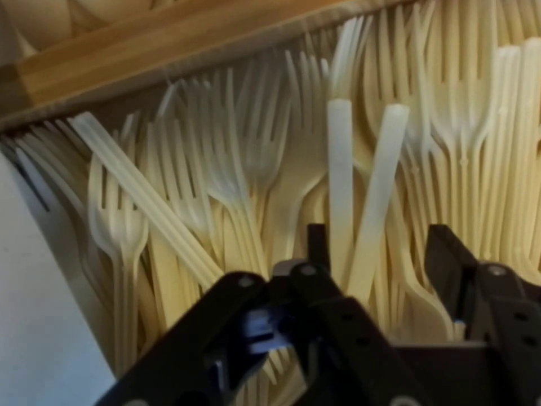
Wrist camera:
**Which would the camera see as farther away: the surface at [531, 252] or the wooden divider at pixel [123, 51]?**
The surface at [531, 252]

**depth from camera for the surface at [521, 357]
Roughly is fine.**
78 mm

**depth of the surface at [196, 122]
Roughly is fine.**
183 mm

